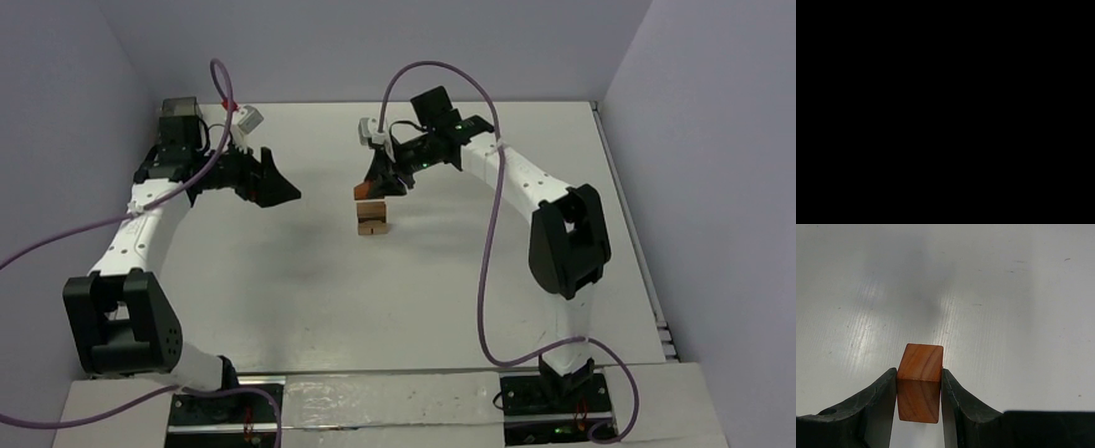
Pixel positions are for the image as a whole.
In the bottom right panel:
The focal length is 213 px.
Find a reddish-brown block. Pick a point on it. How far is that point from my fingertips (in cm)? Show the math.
Where the fingertips would meet: pixel (918, 373), depth ≈ 14.9 cm
Reddish-brown block: pixel (919, 389), depth ≈ 13.9 cm
Ahead = object depth − fingertip depth = 13.9 − 14.9 = -1.0 cm
Right of the fingertips ≈ 0.1 cm
Down from the fingertips ≈ 0.9 cm
Total distance = √(ahead² + right² + down²) = √((-1.0)² + 0.1² + 0.9²) = 1.3 cm
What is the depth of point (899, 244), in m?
0.363
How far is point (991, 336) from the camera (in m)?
0.333
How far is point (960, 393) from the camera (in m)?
0.098
